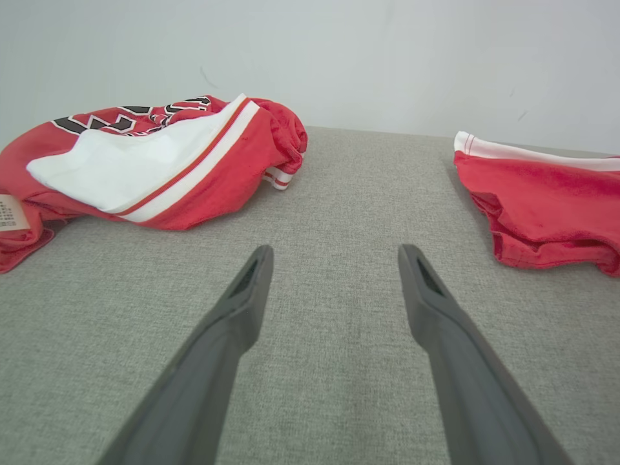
Query: what depth is the jersey at (139, 162) at
[centimeters] No need to be exact. Reply in plain English.
Result: In camera coordinates, the jersey at (139, 162) has a depth of 23 cm.
Query: Compared with the spot at (558, 365), is the spot at (277, 24) closer to the camera?
Result: Nope
Query: How far do you reckon the jersey at (139, 162) is from the spot at (18, 250)? [centimeters] No need to be exact. Reply in plain English.
Result: The 3D distance between the jersey at (139, 162) and the spot at (18, 250) comes to 10 cm.
Query: Am I right that the spot at (502, 274) is closer to the camera than the spot at (449, 369), or not?
Result: Nope
Query: I want to know how far the spot at (84, 126) is from the camera. [centimeters] No need to be exact. Reply in plain English.
Result: The z-distance from the camera to the spot at (84, 126) is 31 cm.
Query: Estimate how far from the lens the spot at (18, 250) is. [centimeters] No need to be exact. Reply in plain English.
Result: The picture puts the spot at (18, 250) at a depth of 22 cm.
Query: Tell me how far into the scene the spot at (123, 245) sits, measured from the camera. [centimeters] No need to be exact. Reply in plain English.
Result: The spot at (123, 245) appears at a camera distance of 22 cm.
